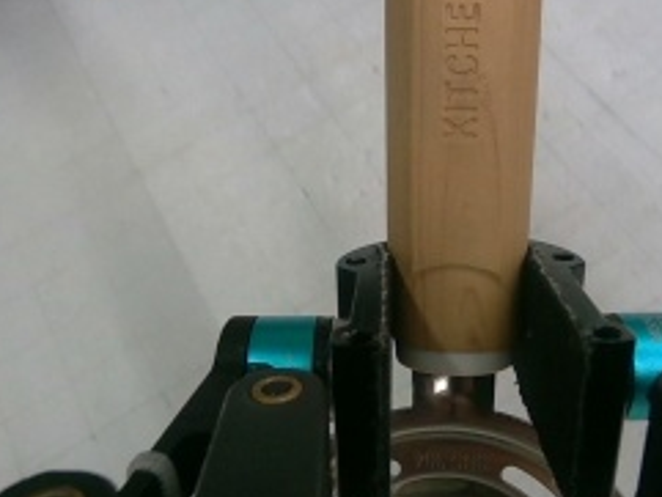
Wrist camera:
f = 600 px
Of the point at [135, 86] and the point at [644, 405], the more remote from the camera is the point at [135, 86].
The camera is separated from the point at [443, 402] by 9cm.
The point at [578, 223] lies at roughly 18cm from the camera.
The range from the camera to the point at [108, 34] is 26cm.
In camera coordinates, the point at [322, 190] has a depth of 21cm.
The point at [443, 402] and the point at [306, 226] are 12cm apart.
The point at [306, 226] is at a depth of 20cm.
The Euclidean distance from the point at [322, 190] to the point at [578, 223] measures 9cm.
